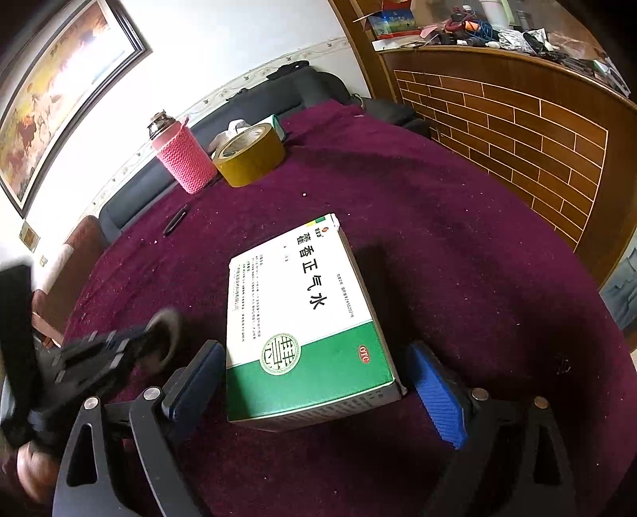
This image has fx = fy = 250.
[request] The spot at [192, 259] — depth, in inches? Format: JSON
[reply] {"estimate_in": 10.5}
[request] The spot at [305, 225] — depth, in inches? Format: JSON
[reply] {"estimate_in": 5.7}
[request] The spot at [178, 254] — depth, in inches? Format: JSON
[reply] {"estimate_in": 11.6}
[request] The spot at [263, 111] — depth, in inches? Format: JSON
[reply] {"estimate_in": 45.1}
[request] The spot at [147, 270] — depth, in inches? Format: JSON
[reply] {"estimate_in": 12.5}
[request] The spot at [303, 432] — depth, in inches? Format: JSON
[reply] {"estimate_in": 4.4}
